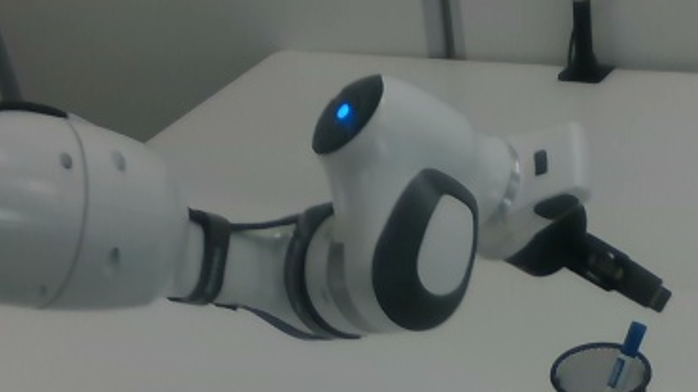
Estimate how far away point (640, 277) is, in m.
0.924
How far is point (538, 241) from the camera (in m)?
0.893
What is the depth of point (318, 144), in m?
0.801
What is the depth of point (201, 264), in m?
0.796
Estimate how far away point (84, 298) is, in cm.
64.1
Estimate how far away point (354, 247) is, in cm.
78.4
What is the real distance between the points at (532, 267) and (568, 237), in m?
0.038
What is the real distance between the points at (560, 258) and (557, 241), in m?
0.017
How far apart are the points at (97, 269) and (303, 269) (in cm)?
21.9
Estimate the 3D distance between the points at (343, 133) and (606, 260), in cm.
25.7
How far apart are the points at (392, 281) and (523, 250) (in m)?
0.163
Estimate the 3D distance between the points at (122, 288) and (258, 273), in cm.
20.0
